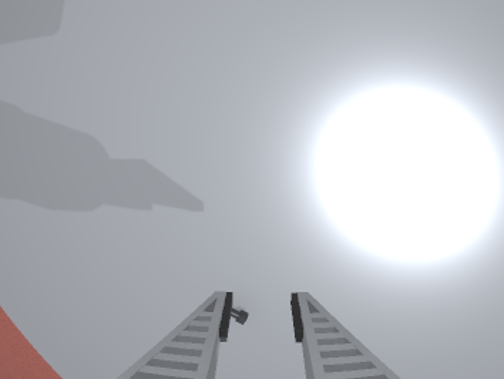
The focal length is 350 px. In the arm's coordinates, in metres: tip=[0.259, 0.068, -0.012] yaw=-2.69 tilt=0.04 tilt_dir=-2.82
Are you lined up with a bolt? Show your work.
Bolt: at (239, 315)
Where the gripper would land: (257, 229)
Offset right in the image ≈ -0.012 m
Offset up in the image ≈ -0.062 m
Image right, in the arm's axes = (cos(yaw), sin(yaw)) = (cos(-2.69), sin(-2.69)) = (-0.900, -0.436)
Image up, in the arm's axes = (-sin(yaw), cos(yaw)) = (0.436, -0.900)
Move = offset right × image right + offset up × image up = -0.012 × (-0.900, -0.436) + (-0.062) × (0.436, -0.900) = (-0.016, 0.061) m
Target = tip + move = (0.259, 0.068) + (-0.016, 0.061) = (0.243, 0.129) m
Distance to move = √((-0.016)² + 0.061²) = 0.063 m
Lined up (within 0.02 m)? 0.063 ≥ 0.02, so no
